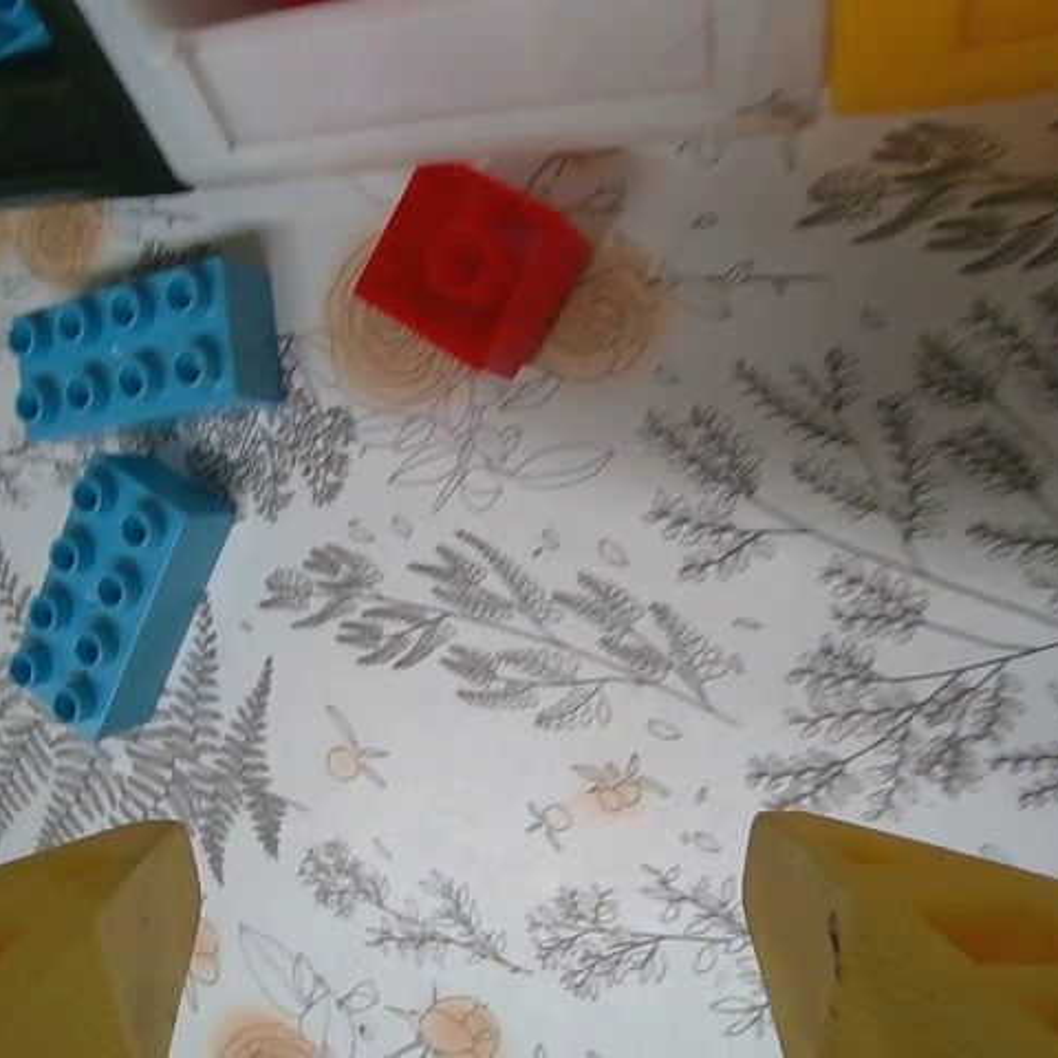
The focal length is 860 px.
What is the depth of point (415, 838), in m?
0.20
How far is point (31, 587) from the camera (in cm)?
23.8
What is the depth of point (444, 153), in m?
0.15
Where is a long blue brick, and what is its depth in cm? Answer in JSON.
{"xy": [162, 347], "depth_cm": 19.2}
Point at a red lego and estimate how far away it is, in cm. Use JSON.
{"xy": [477, 265], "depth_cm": 16.0}
